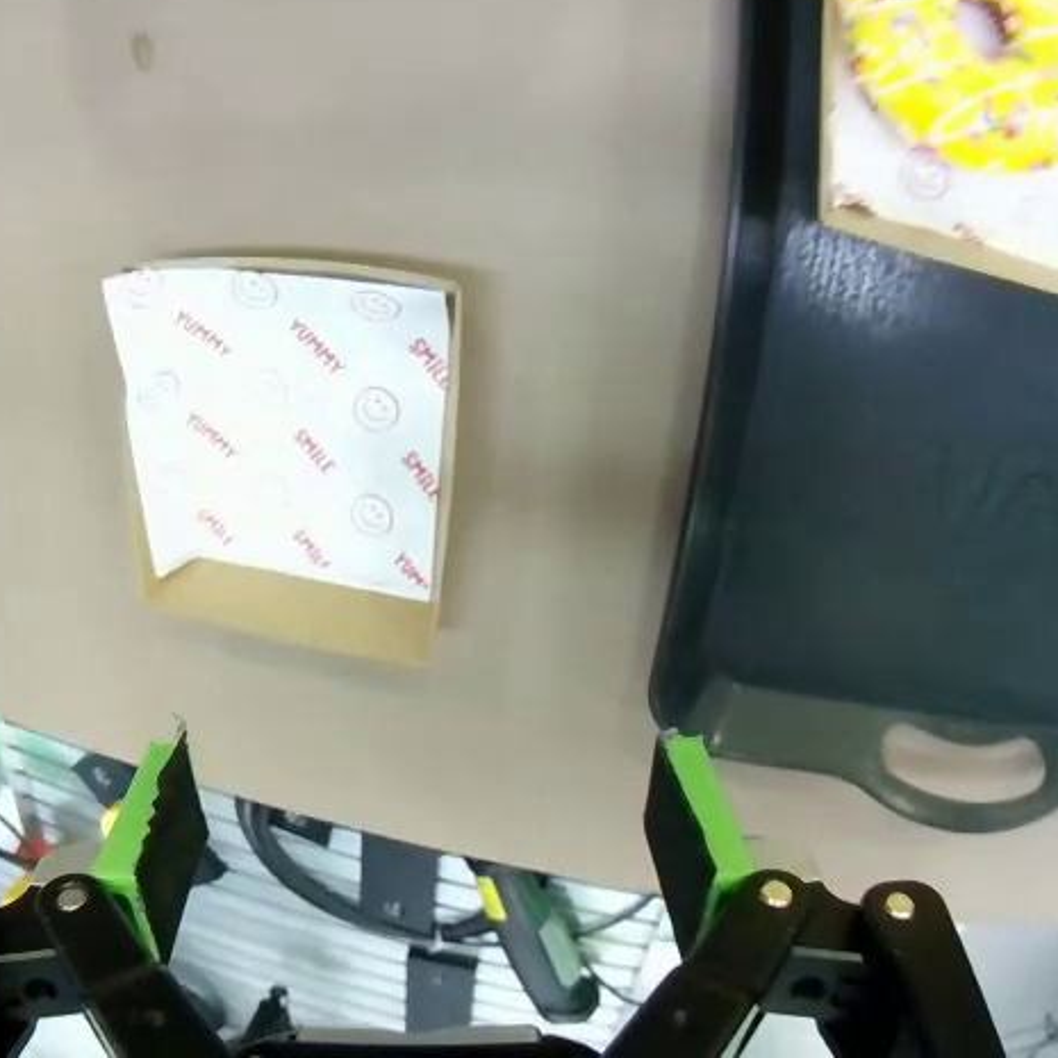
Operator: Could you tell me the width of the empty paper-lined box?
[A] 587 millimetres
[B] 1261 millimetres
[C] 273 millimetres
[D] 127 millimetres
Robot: D
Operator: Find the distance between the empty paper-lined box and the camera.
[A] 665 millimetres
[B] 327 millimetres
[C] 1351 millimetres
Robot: B
